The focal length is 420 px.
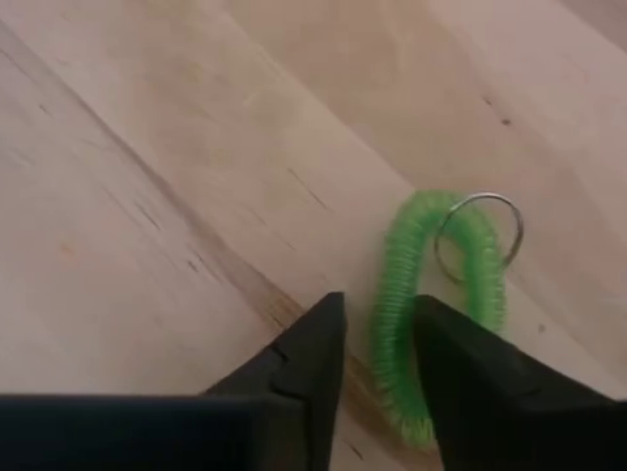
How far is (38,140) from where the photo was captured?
0.117 m

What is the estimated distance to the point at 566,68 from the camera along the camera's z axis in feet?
0.390

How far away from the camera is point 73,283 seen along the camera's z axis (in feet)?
0.366

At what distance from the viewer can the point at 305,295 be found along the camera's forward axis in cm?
11.0

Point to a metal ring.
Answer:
(515, 229)

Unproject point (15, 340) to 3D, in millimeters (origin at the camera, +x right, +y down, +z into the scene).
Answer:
(-74, 26, 110)

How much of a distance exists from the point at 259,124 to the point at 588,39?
10.1 centimetres

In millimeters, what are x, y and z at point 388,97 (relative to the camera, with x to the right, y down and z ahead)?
(21, -39, 118)

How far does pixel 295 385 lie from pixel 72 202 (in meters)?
0.086

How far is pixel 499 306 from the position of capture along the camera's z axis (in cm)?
10.5

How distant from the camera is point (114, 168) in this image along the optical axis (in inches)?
4.57

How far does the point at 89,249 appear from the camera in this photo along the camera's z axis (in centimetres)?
11.3

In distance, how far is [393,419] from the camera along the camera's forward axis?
10.4 centimetres

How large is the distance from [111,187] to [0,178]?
0.029 m
